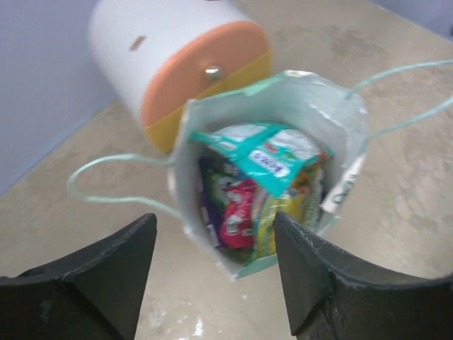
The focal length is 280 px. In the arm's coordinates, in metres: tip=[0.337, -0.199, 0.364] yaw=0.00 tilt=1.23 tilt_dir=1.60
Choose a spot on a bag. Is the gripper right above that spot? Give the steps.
Bag: at (299, 99)
Where the gripper would land: (240, 266)
Offset right in the picture ≈ 0.082 m
Offset up in the picture ≈ 0.176 m
Picture right, in the arm's axes = (cos(yaw), sin(yaw)) = (cos(0.00), sin(0.00)) = (1.000, 0.000)
Picture up, in the arm's axes = (-sin(yaw), cos(yaw)) = (0.000, 1.000)
Move = offset right · picture right + offset up · picture up = 0.082 · (1.000, 0.000) + 0.176 · (0.000, 1.000) = (0.082, 0.176) m
Goal = tip + move = (0.337, -0.199) + (0.082, 0.176) = (0.419, -0.023) m
Length of the move = √(0.082² + 0.176²) = 0.194 m
Lined up (within 0.02 m)? 0.194 ≥ 0.02, so no
